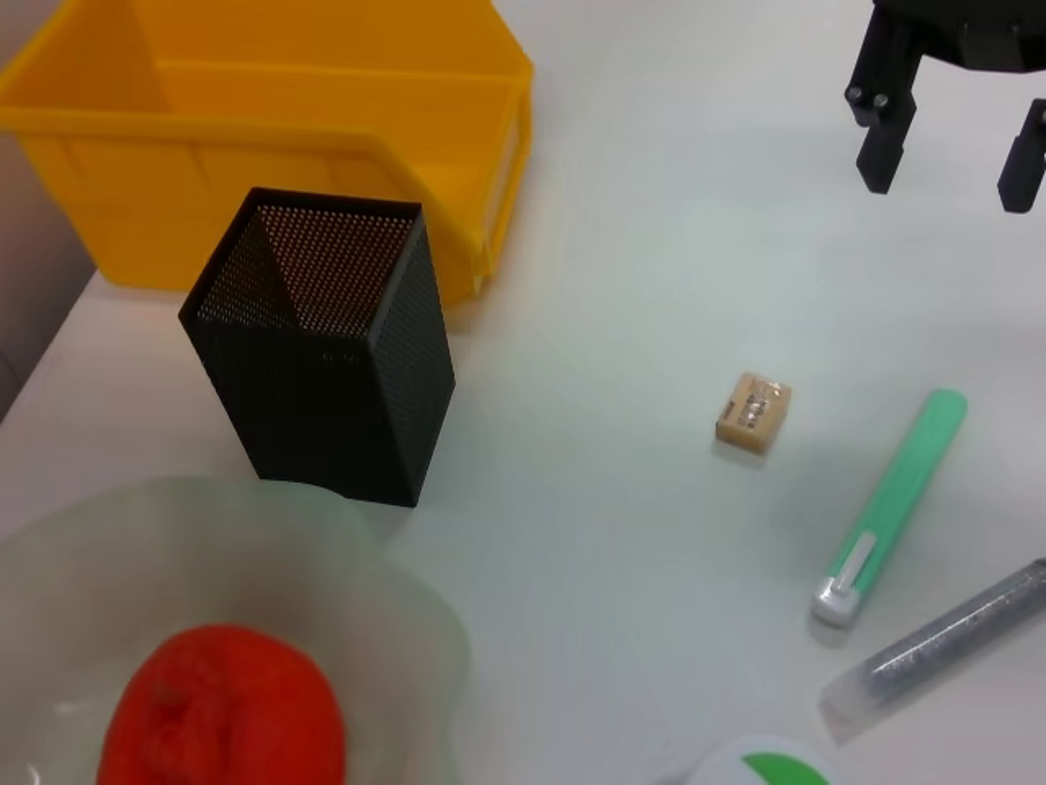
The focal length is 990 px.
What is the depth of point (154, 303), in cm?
51.4
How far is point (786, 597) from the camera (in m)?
0.387
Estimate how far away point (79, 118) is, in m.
0.416
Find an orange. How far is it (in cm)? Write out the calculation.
Position in the image: (221, 720)
Edge pixels: (120, 704), (337, 704)
Span in pixels = 337 - 120 = 217 px
Actual span ~ 7.0 cm
Distance from the camera = focal length * actual span / span in pixels = 990 * 7.0 / 217 = 31.9 cm
